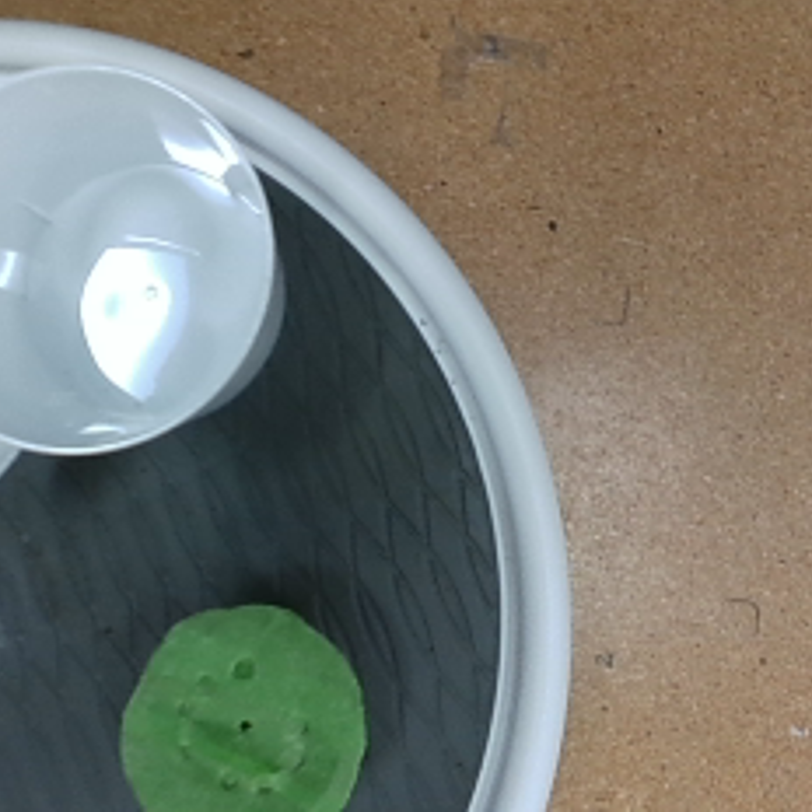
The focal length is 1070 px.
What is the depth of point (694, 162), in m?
0.451
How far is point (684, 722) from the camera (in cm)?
43.8
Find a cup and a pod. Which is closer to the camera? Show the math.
Cup: pixel (78, 264), depth: about 27.1 cm
Pod: pixel (246, 708), depth: about 23.6 cm
Depths: 23.6 < 27.1
Answer: pod
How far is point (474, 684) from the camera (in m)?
0.269
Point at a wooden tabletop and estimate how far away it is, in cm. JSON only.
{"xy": [708, 253], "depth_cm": 44.8}
